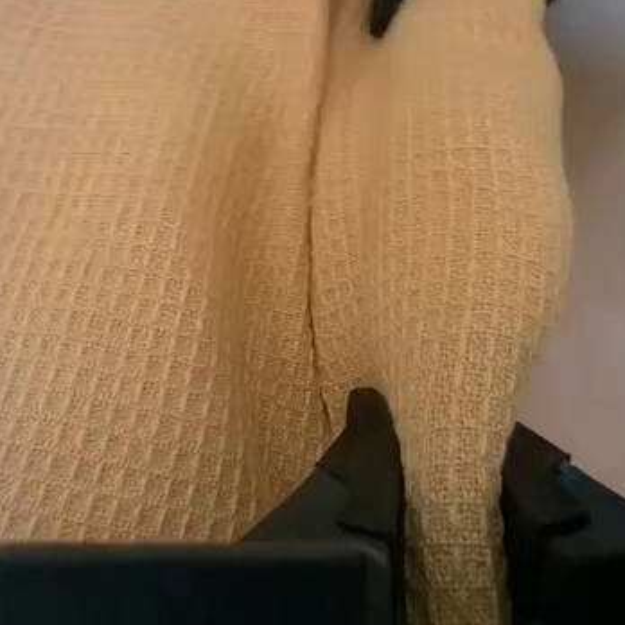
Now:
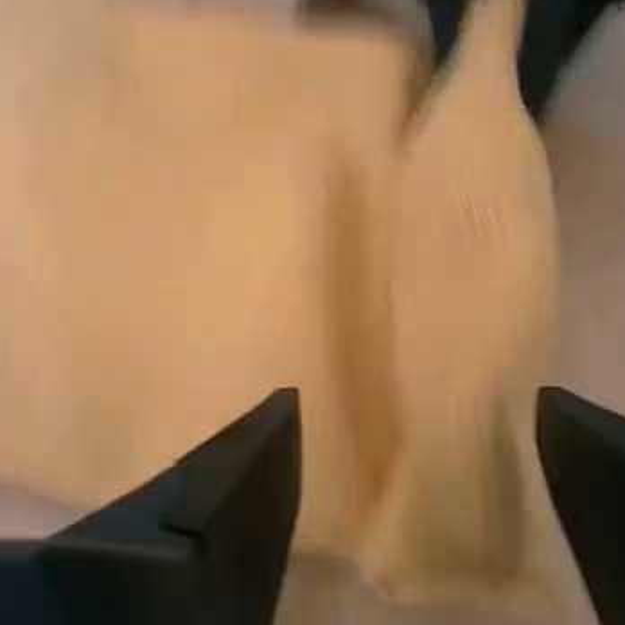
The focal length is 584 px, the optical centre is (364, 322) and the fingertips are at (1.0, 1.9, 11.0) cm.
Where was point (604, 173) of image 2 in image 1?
[594, 148]
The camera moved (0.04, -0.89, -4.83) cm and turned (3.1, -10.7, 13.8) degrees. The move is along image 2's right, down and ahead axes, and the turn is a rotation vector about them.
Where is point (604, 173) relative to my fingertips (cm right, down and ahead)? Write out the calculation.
Match in image 1: (594, 148)
Lens distortion: small
Without the rotation = (594, 148) rotated by (-3.1, 10.7, -13.8) degrees = (675, 101)
Parallax in y = 101 - 173 = -72 px
Pixels from centre = 101 - 322 = -221 px
Depth = (focal length · move down - pixels from centre · move ahead) / parallax = (584 · (-0.89) - (-221) · (-4.83)) / (-72) = (-519.76 - 1067.43) / (-72) = -1587.19 / (-72) = 22.0 cm
Right of the camera = (x - centre x) · depth / focal length = (604 - 364) · 22.0 / 584 = 9.0 cm
Down from the camera = (y - centre y) · depth / focal length = (173 - 322) · 22.0 / 584 = -5.6 cm
Offset = (right, down, depth) - fingertips = (9.0, -5.6, 22.0) - (1.0, 1.9, 11.0) = (8.0, -7.5, 11.0) cm
Between the fingers? no
